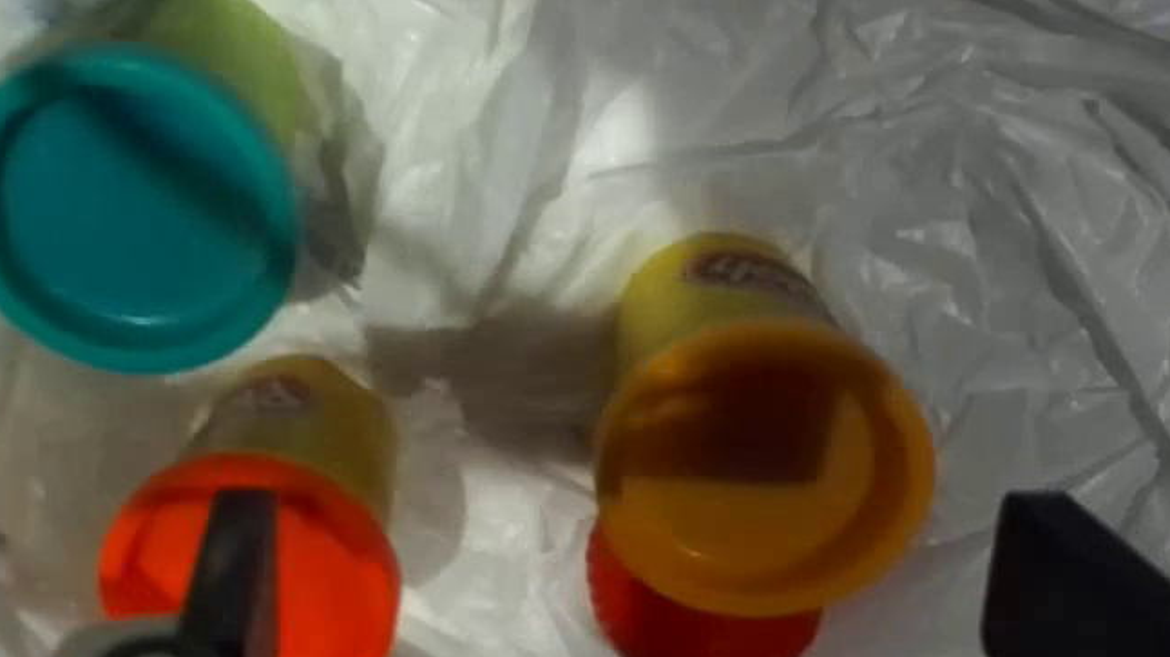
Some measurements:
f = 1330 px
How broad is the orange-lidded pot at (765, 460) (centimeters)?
5.9 cm
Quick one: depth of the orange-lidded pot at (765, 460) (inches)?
8.1 in
